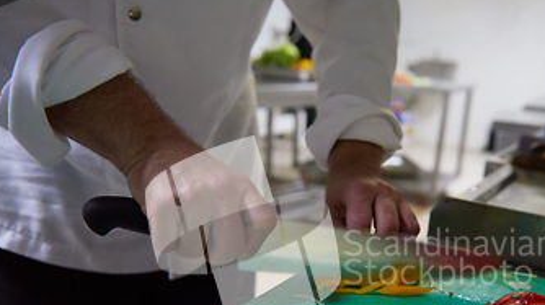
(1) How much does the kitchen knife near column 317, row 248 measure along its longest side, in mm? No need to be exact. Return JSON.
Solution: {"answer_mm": 383}
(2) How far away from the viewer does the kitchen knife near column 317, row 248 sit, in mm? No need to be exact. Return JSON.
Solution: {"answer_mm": 567}
